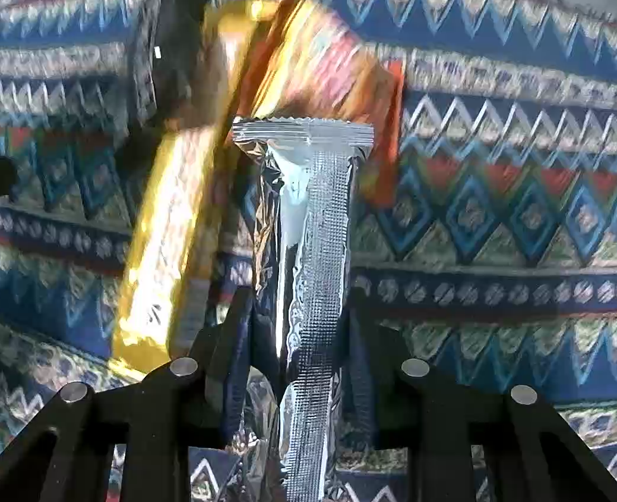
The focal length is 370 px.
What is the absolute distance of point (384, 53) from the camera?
0.189 m

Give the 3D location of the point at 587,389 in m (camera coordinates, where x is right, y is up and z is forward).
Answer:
(0.153, -0.082, 0.148)

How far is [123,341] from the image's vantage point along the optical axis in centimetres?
15.0

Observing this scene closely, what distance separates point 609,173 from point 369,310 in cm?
18.4

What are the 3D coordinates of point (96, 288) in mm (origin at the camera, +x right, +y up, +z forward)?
(-120, -24, 183)

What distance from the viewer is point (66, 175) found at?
0.637 feet

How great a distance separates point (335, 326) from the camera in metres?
0.105

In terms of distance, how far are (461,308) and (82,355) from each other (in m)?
0.204

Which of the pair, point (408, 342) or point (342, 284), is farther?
point (408, 342)

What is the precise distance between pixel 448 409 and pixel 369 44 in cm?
19.6

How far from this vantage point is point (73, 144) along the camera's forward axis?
197mm

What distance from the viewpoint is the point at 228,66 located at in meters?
0.164

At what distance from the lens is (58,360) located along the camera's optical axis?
0.171 m

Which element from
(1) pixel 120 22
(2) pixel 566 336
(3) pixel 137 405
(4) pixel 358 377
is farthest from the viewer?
(1) pixel 120 22

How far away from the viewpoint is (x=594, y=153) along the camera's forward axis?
165 millimetres

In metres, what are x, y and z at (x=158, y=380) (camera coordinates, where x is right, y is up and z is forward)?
(-0.034, -0.031, 0.076)

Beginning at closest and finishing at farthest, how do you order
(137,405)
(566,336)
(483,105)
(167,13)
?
(137,405) < (167,13) < (566,336) < (483,105)

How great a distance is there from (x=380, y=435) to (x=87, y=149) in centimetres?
22.4

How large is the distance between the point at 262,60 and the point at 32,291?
19.3cm

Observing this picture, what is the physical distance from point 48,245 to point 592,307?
320mm

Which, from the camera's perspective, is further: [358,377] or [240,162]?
[240,162]

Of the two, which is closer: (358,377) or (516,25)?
(358,377)

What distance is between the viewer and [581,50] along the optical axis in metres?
0.167
